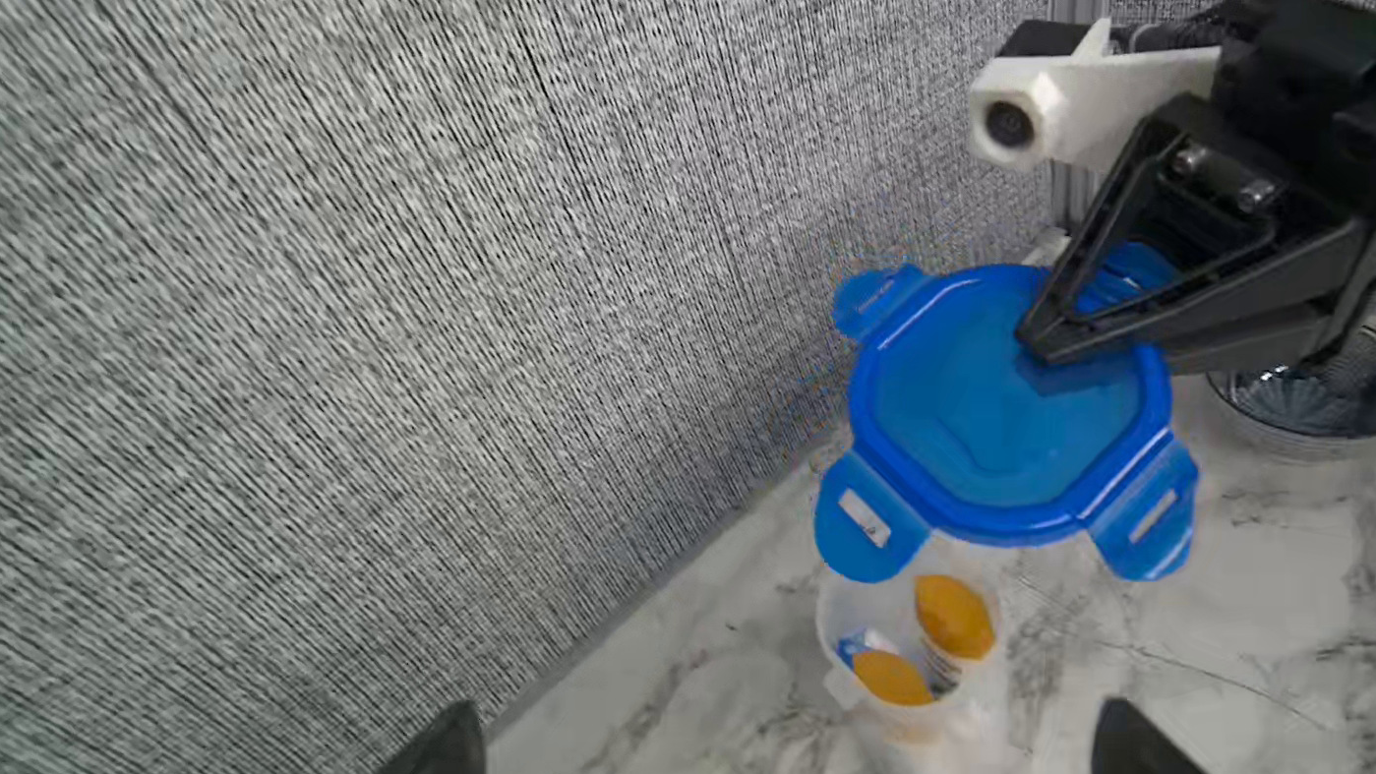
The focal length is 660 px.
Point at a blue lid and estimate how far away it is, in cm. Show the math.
Pixel: (1001, 446)
Endpoints: (852, 422), (1166, 422)
Apparent size = 1166 - 852 = 314 px
True size ≈ 7.4 cm
Distance = focal length · true size / apparent size = 660 · 7.4 / 314 = 15.6 cm
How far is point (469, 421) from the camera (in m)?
0.404
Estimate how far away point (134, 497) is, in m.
0.320
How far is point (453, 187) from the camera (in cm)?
35.3
